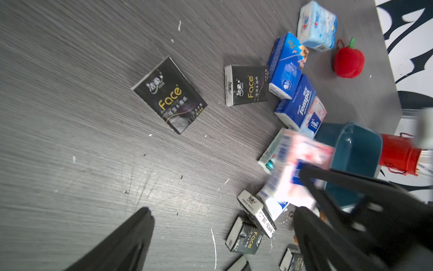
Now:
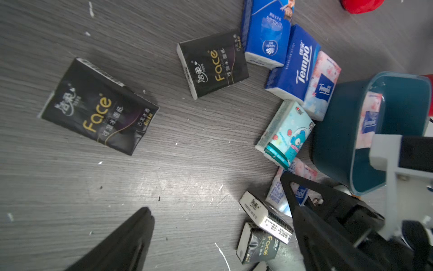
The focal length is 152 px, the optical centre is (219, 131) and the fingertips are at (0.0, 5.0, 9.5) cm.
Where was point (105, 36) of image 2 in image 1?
[182, 45]
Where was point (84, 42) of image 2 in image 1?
[168, 45]
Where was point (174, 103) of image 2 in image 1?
[212, 104]
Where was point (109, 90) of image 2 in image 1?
[181, 84]
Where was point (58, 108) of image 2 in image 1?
[148, 86]
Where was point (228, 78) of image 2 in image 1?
[255, 97]
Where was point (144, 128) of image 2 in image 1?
[195, 116]
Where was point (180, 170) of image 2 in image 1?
[202, 158]
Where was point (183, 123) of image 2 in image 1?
[214, 121]
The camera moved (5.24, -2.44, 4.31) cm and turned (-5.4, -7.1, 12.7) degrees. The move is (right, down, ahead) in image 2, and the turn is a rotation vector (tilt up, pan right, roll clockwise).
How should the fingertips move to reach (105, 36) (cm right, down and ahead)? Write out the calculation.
Same point in image 1: (182, 45)
Lens distortion: small
With the camera's turn undone = (182, 45) rotated by (5.4, 7.1, -12.7) degrees = (180, 37)
Parallax in x = 180 − 105 = 75 px
Pixels from centre = 180 − 219 = -39 px
Depth = (focal length × move right − pixels from centre × move ahead) ÷ parallax = (152 × 5.24 − (-39) × 4.31) ÷ 75 = (796.48 − (-168.09)) ÷ 75 = 964.57 ÷ 75 = 12.9 cm
Right of the camera ≈ -9.8 cm
Down from the camera ≈ -7.5 cm
From the fingertips = (right, down, depth) − fingertips = (-9.8, -7.5, 12.9) − (0.0, 5.0, 9.5) = (-9.8, -12.5, 3.4) cm
Would the fingertips close on that exact spot? no
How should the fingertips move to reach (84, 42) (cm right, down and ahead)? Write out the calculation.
Same point in image 1: (168, 45)
Lens distortion: small
With the camera's turn undone = (168, 45) rotated by (5.4, 7.1, -12.7) degrees = (167, 41)
Parallax in x = 167 − 84 = 83 px
Pixels from centre = 167 − 219 = -52 px
Depth = (focal length × move right − pixels from centre × move ahead) ÷ parallax = (152 × 5.24 − (-52) × 4.31) ÷ 83 = (796.48 − (-224.12)) ÷ 83 = 1020.6 ÷ 83 = 12.3 cm
Right of the camera ≈ -11.1 cm
Down from the camera ≈ -6.7 cm
From the fingertips = (right, down, depth) − fingertips = (-11.1, -6.7, 12.3) − (0.0, 5.0, 9.5) = (-11.1, -11.7, 2.8) cm
Would the fingertips close on that exact spot? no
